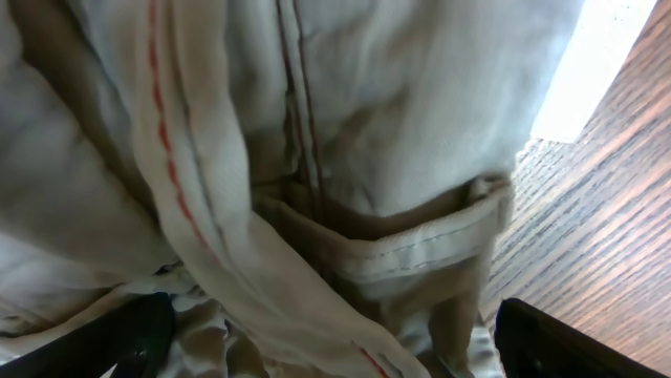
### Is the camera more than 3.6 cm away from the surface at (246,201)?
yes

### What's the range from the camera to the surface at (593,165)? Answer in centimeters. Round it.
about 9 cm

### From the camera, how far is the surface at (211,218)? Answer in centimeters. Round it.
about 7 cm

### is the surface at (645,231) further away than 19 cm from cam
no

